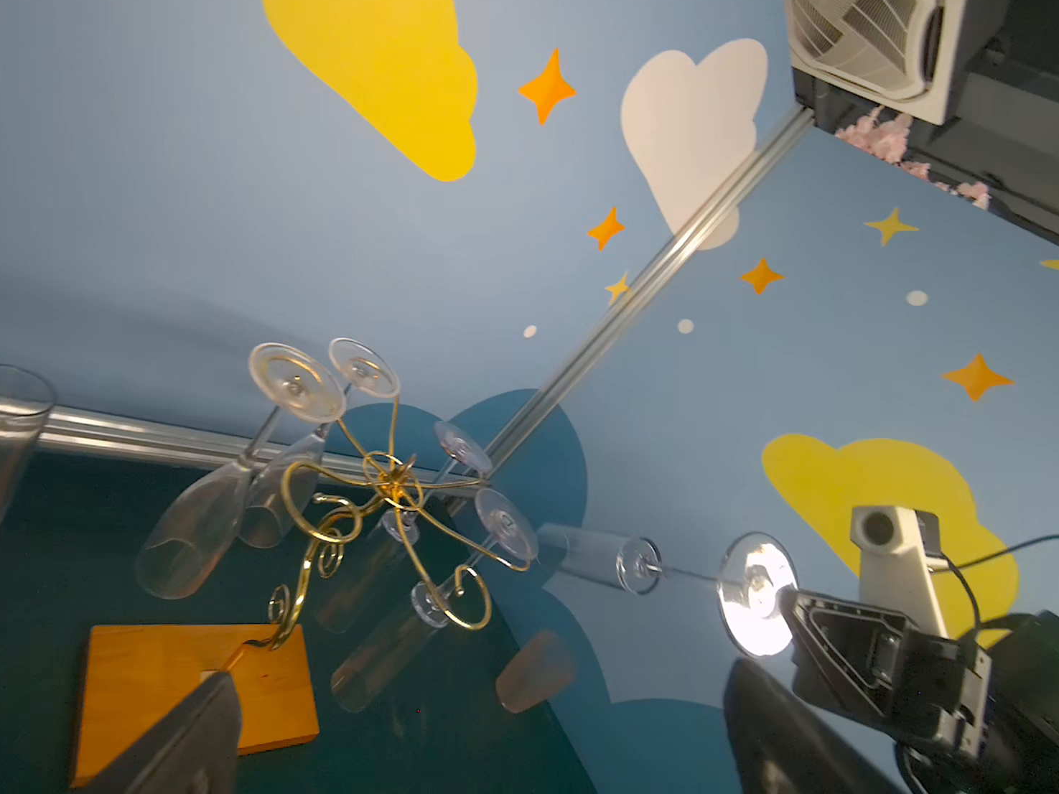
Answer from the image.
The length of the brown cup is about 13.0 centimetres.
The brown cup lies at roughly 72.1 centimetres from the camera.
